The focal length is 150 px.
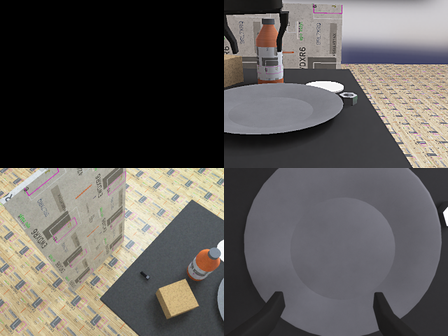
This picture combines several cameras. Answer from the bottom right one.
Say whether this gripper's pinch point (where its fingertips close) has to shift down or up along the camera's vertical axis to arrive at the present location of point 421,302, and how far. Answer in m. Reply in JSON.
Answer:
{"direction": "down", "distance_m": 0.045}

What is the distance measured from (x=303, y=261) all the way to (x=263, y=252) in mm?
54

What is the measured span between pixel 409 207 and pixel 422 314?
17.2cm

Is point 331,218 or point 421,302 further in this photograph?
point 421,302

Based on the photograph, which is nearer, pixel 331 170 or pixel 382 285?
pixel 331 170

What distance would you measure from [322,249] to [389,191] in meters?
0.116

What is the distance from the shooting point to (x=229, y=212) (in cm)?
20.5

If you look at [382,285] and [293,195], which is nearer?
[293,195]

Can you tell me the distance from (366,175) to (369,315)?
19.7 centimetres

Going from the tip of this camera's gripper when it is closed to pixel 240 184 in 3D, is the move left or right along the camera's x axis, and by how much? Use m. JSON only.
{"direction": "left", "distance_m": 0.118}

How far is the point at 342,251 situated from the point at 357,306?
3.55 inches

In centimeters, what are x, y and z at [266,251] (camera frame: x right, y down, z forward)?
(-9.4, 0.0, 20.5)

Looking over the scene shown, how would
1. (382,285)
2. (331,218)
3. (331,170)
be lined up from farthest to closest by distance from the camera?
(382,285)
(331,218)
(331,170)

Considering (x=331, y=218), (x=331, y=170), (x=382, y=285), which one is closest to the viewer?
(x=331, y=170)

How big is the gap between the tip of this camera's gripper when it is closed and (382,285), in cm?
13.9

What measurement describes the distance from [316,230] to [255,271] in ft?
0.324

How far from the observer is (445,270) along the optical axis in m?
0.230

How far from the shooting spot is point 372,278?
0.743 feet

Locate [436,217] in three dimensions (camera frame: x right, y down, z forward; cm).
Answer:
(12.7, -4.3, 19.2)

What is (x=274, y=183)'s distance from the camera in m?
0.180

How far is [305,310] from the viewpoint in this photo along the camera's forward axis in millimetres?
227

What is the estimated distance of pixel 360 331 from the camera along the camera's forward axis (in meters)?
0.230

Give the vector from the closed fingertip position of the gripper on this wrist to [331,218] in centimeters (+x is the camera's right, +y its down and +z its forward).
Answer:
(-0.1, -8.1, 9.2)

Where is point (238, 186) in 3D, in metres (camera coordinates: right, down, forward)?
(-0.127, -0.086, 0.197)

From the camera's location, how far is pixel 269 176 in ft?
0.641

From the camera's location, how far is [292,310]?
0.224 m

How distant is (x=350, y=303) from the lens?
9.19 inches
